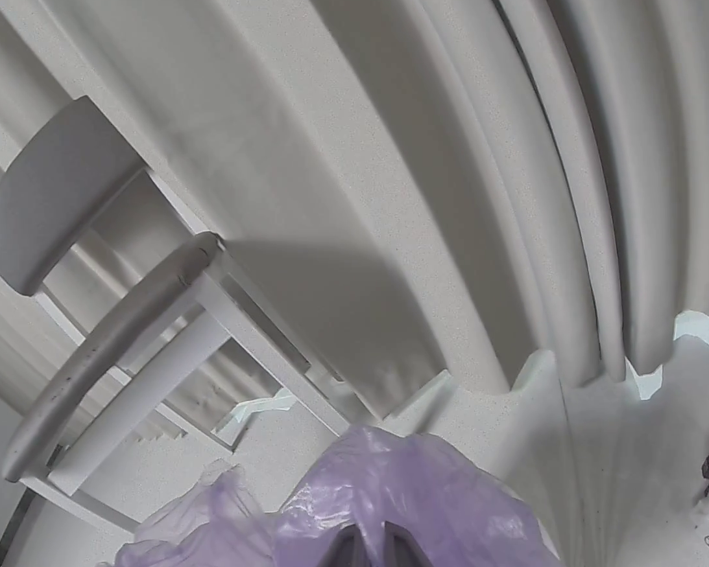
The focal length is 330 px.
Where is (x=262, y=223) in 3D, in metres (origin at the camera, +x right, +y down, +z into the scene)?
(-0.114, -0.076, 0.419)

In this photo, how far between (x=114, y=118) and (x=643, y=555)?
917mm

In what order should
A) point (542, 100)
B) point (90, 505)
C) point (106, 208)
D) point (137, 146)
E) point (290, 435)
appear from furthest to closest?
point (290, 435) > point (106, 208) > point (137, 146) > point (90, 505) > point (542, 100)

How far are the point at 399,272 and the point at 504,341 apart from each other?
176 millimetres

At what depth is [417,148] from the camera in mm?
324

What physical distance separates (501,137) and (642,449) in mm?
407

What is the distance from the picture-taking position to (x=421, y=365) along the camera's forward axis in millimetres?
563

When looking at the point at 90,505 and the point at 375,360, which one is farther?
the point at 375,360

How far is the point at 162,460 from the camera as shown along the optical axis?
0.930 meters

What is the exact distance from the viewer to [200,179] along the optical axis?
381 millimetres

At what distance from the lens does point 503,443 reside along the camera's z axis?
42.7 cm

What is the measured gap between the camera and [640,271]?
295mm

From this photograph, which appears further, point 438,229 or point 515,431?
point 515,431

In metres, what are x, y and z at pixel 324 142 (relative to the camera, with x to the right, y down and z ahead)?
(-0.036, -0.165, 0.389)

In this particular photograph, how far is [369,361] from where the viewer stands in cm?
52.5

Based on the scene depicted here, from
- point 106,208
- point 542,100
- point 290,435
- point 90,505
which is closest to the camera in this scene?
point 542,100

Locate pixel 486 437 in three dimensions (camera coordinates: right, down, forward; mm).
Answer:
(203, 228, 450)

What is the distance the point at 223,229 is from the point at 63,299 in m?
0.497

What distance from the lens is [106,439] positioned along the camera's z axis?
0.970 feet

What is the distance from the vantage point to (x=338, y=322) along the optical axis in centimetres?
48.8

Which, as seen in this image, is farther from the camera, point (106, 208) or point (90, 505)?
point (106, 208)

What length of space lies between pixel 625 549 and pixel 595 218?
1.190ft

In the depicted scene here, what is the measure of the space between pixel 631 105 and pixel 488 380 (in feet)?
1.288
